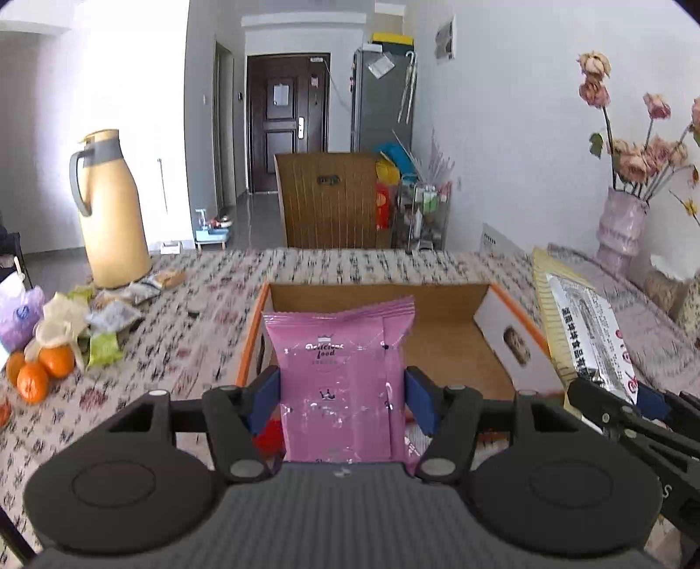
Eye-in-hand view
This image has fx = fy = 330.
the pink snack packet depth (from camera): 14 centimeters
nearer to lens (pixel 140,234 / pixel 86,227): pixel 86,227
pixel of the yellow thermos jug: 114,210
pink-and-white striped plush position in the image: not in this picture
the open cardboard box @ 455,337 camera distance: 45 centimeters
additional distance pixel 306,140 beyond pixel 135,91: 239 centimeters
